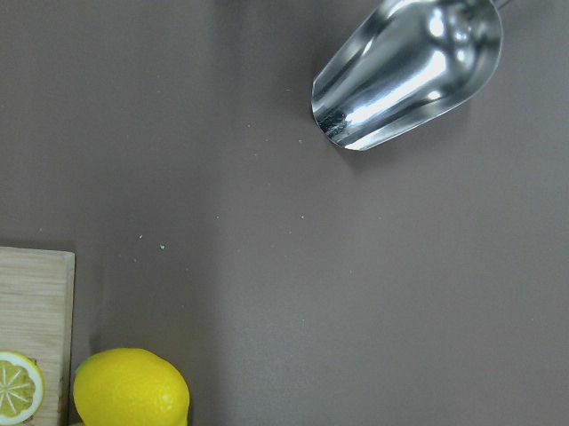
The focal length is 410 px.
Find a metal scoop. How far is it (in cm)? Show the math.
Pixel: (408, 72)
Edge pixels: (311, 106), (499, 16)
Size in pixels = √((499 − 311)² + (106 − 16)²) = 208 px
Real size ≈ 15.0 cm
Distance from the camera = focal length × real size ÷ size in pixels = 410 × 15.0 ÷ 208 = 29.6 cm
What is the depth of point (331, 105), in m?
0.327
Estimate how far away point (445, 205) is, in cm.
34.9
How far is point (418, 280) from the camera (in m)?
0.351
